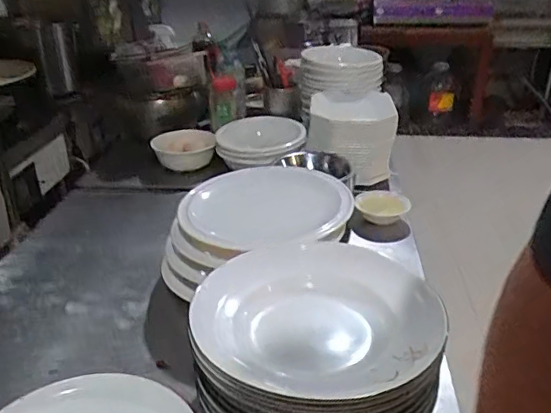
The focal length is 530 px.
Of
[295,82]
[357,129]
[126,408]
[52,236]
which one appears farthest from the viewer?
[295,82]

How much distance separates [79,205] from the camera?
1.24 meters

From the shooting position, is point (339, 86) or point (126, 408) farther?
point (339, 86)

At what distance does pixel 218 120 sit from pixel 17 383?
798mm

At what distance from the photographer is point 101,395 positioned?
1.899ft

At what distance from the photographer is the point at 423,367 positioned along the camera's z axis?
55.7cm

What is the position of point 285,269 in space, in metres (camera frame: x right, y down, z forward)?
(0.014, 0.089, 0.755)

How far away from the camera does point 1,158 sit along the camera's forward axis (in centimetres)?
260.6

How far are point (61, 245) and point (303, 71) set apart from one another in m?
0.76

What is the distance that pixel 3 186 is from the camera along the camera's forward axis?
2.46m

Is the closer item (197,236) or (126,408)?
(126,408)

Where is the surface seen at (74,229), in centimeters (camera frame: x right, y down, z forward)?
(-43.7, 5.1, 114.8)

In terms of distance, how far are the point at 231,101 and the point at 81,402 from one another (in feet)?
2.97

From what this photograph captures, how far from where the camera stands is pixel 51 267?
100.9cm

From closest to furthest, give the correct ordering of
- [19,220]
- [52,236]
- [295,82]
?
[52,236], [295,82], [19,220]

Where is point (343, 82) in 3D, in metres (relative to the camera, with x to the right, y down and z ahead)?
(0.171, -0.313, 1.345)

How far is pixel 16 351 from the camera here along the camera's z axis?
2.592ft

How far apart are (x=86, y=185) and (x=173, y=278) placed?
2.126ft

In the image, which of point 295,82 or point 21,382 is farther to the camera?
point 295,82

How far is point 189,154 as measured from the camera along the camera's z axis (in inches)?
54.32

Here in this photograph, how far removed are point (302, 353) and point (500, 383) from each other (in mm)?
277

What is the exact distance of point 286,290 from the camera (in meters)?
0.72

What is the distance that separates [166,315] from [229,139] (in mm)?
516
